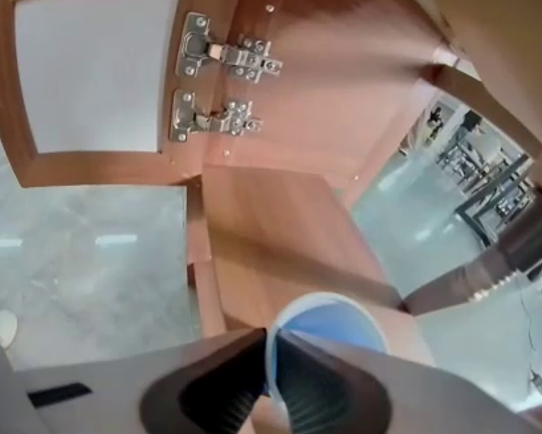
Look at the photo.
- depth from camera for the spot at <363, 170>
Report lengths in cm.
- It's roughly 40 cm from the lens.
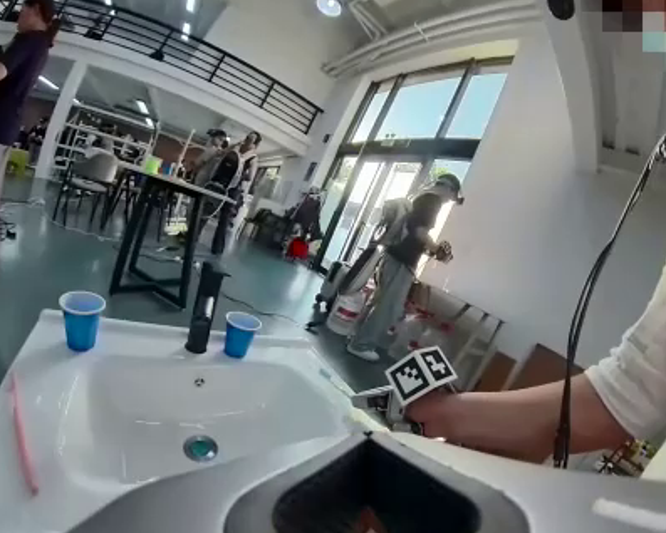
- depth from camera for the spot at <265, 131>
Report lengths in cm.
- It's roughly 530 cm from the lens.
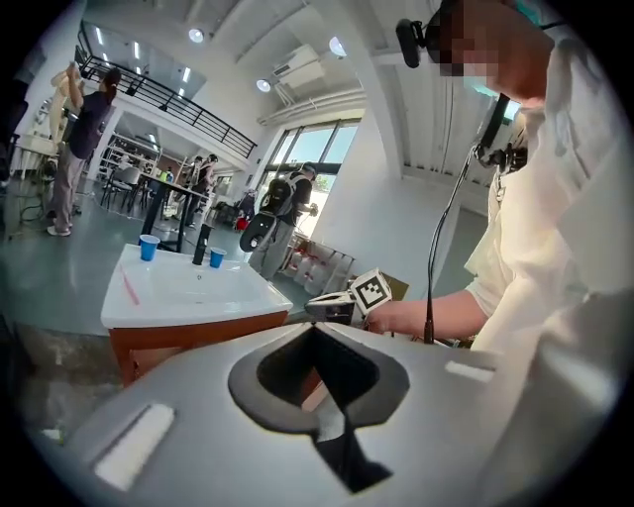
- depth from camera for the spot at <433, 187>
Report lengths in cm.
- It's roughly 201 cm from the lens.
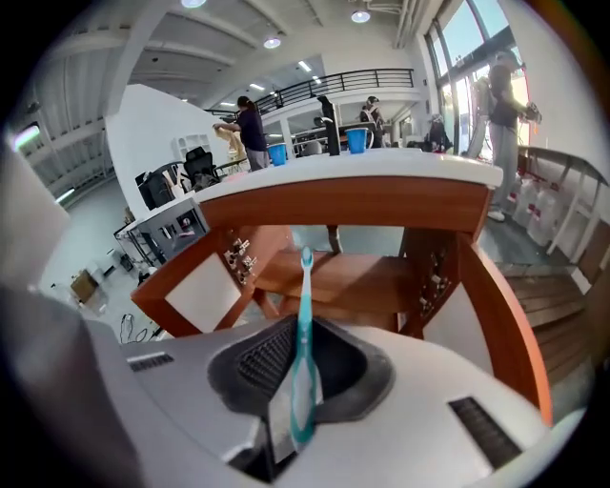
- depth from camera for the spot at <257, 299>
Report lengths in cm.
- It's roughly 55 cm from the lens.
